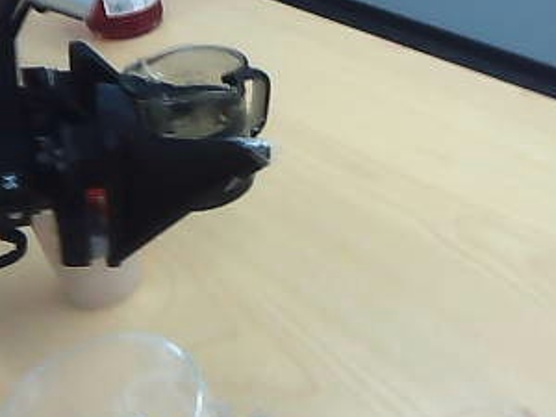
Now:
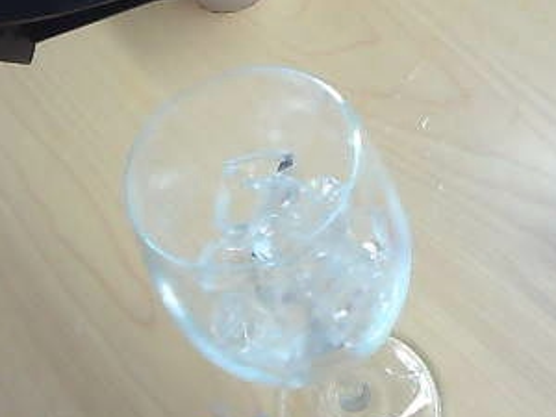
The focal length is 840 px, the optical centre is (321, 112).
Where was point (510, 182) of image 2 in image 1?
out of view
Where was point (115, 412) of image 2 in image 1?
out of view
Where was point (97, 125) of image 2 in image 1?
out of view
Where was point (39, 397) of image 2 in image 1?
out of view
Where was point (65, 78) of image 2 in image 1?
out of view
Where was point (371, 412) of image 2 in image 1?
out of view
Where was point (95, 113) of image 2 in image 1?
out of view
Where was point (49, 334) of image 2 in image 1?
out of view
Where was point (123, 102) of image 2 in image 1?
out of view
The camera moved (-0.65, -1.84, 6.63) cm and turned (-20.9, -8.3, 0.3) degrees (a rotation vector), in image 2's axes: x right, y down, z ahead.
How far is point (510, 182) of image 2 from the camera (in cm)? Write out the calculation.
In image 1: out of view, so can't triangulate
Depth by eye ≈ 43.2 cm
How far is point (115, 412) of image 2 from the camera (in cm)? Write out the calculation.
In image 1: out of view, so can't triangulate
Depth by eye ≈ 39.7 cm
